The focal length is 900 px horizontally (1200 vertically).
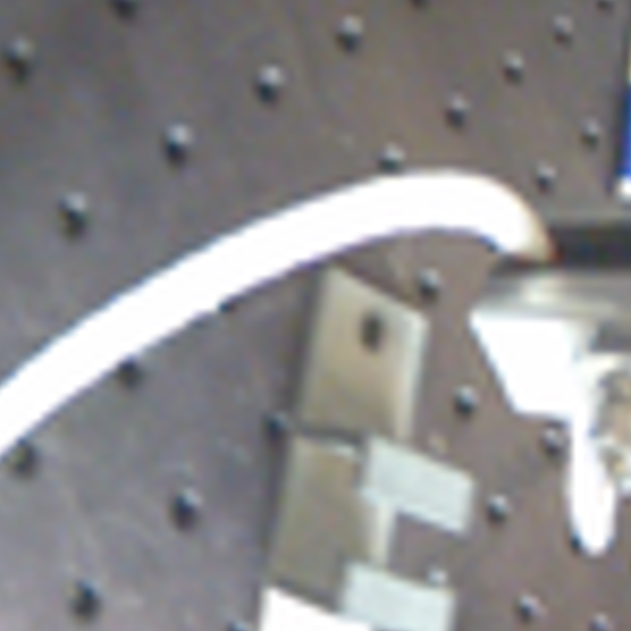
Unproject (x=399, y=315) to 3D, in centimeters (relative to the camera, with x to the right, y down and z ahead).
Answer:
(1.9, 0.0, 19.9)

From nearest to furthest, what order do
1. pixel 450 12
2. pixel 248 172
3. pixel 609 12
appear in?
pixel 248 172
pixel 450 12
pixel 609 12

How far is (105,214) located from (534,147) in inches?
4.73

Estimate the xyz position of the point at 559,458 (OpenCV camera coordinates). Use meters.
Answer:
(0.066, 0.029, 0.234)

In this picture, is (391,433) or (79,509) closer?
(79,509)

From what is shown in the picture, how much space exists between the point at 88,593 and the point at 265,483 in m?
0.04

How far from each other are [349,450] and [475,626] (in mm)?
67

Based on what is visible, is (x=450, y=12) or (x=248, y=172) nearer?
(x=248, y=172)

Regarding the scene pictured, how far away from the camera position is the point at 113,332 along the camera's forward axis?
0.13 metres

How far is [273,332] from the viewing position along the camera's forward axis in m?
0.18

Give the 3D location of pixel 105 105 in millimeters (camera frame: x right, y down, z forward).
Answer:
(-40, -30, 164)

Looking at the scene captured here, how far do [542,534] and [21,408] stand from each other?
0.496ft

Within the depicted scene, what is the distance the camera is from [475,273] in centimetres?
21.8

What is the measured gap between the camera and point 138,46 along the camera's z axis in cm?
16.8

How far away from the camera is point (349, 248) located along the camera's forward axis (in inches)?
7.72

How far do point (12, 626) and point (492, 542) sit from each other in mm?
120

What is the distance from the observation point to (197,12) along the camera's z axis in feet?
0.57

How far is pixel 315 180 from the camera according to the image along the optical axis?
0.626 feet

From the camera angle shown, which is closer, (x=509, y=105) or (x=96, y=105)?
(x=96, y=105)

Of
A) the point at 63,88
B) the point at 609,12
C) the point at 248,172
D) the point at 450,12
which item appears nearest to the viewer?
the point at 63,88

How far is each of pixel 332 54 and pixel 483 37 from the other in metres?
0.05

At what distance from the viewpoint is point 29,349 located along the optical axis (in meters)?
0.15

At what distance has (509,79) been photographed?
23.1 cm
